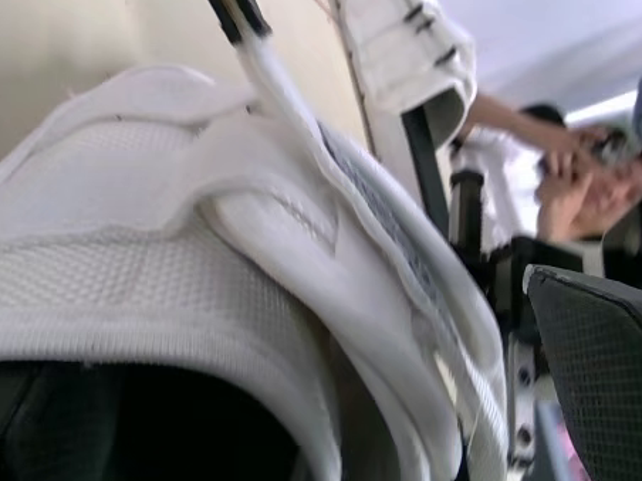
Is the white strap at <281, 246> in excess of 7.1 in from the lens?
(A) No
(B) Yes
(A) No
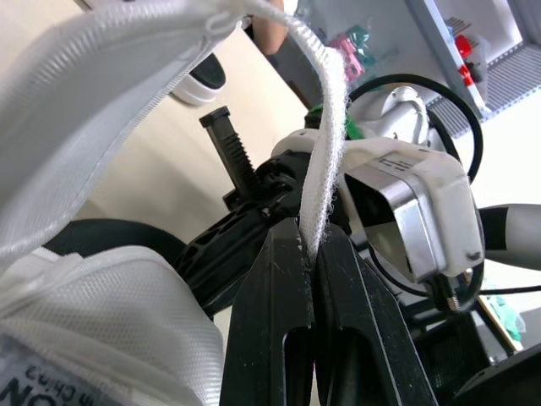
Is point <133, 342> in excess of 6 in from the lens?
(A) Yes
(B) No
(B) No
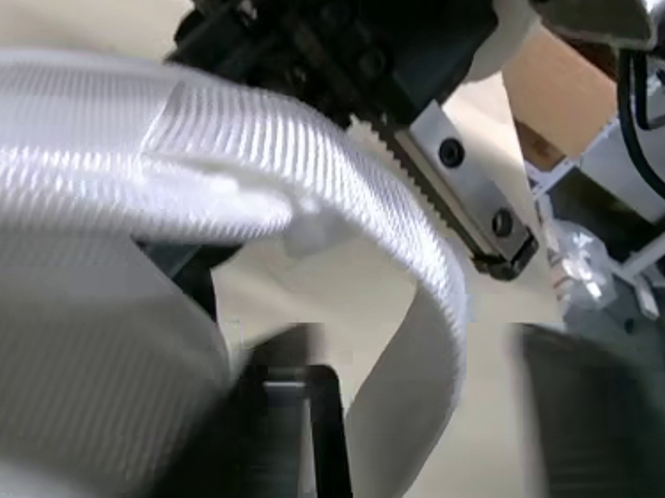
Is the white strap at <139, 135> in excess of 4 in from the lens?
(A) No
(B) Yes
(A) No
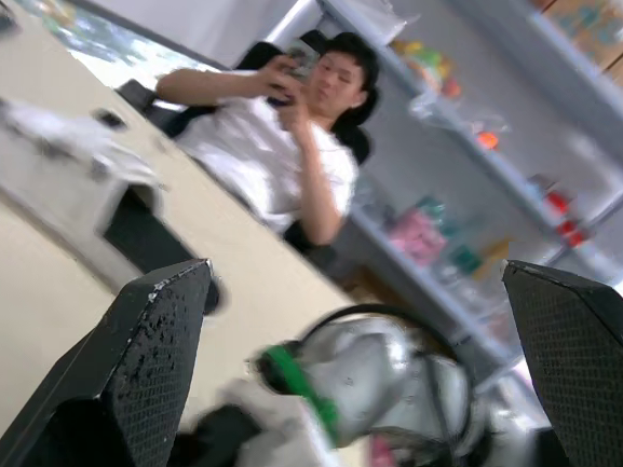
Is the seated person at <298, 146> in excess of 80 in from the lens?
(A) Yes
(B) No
(B) No
